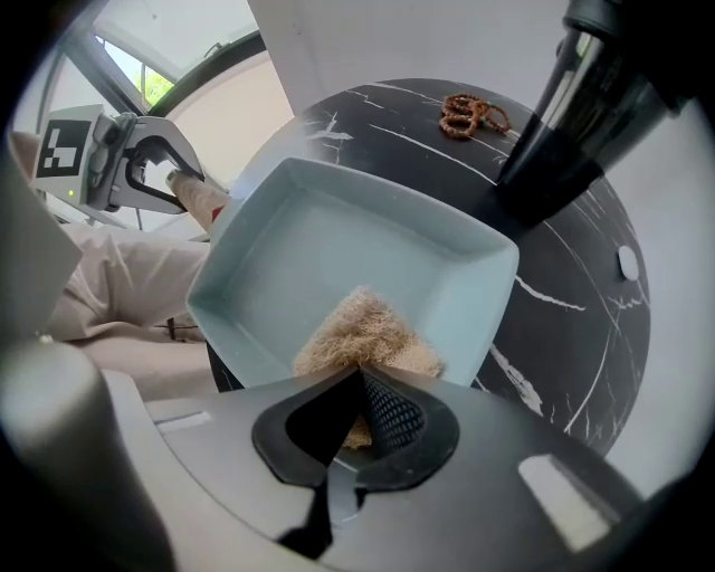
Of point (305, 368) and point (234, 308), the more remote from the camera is point (234, 308).
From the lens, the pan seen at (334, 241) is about 13.5 centimeters away.
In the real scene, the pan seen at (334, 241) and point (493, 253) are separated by 11.6 centimeters, point to point.
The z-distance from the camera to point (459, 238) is 10.6 centimeters.
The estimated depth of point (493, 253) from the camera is 9.2 centimeters.
